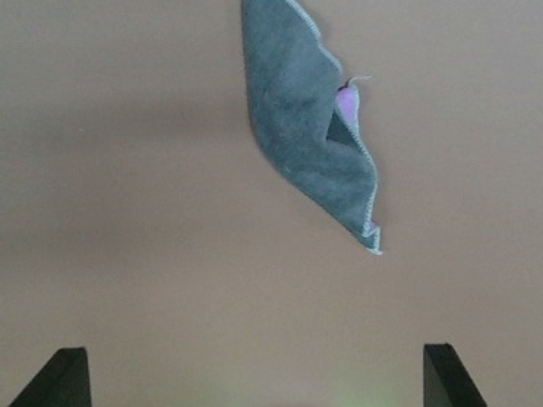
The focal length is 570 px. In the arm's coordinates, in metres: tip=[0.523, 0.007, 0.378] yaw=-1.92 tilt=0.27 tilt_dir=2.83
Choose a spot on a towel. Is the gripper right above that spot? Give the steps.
Towel: at (303, 110)
Going straight down, the gripper lands at: (274, 57)
Gap right in the image ~ 0.027 m
Gap up in the image ~ -0.047 m
Image right, in the arm's axes = (cos(yaw), sin(yaw)) = (cos(-1.92), sin(-1.92)) = (-0.342, -0.940)
Image up, in the arm's axes = (-sin(yaw), cos(yaw)) = (0.940, -0.342)
Move = gap right * image right + gap up * image up = 0.027 * (-0.342, -0.940) + (-0.047) * (0.940, -0.342) = (-0.053, -0.009) m
Goal = tip + move = (0.523, 0.007) + (-0.053, -0.009) = (0.470, -0.002) m
Length of the move = sqrt((-0.053)**2 + (-0.009)**2) = 0.054 m
Lined up (within 0.02 m)? 0.054 >= 0.02, so no
